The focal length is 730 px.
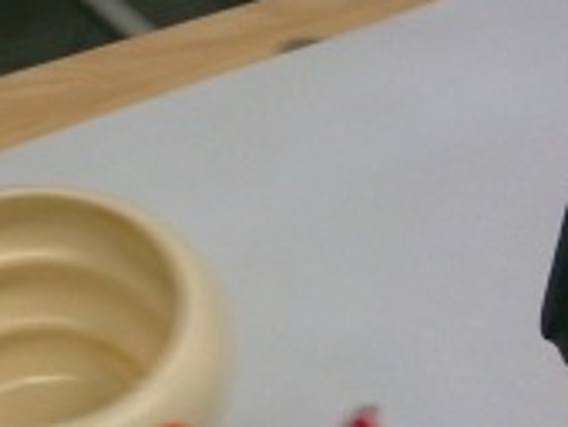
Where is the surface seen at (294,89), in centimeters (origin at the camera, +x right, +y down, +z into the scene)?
(0.5, -7.8, 46.5)

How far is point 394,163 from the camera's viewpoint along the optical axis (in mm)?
422

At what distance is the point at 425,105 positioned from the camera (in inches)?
18.62

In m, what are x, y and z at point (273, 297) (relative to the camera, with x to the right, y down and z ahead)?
(-0.006, 0.036, 0.328)

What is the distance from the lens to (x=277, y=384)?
294mm

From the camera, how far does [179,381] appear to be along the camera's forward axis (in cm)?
17.0

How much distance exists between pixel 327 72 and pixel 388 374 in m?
0.235

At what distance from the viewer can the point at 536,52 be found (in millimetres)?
551

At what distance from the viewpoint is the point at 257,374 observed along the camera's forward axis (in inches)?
11.63

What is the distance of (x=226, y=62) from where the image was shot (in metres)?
0.515

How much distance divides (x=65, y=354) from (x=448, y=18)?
1.415 feet

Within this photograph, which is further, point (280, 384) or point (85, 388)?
point (280, 384)

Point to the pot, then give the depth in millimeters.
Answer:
(28, 374), 244 millimeters

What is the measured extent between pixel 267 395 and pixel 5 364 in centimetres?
10.2

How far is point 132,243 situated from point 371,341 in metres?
0.144

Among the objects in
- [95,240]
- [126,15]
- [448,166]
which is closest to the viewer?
[95,240]

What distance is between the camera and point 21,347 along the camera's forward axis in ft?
0.779

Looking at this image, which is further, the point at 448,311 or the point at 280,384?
the point at 448,311
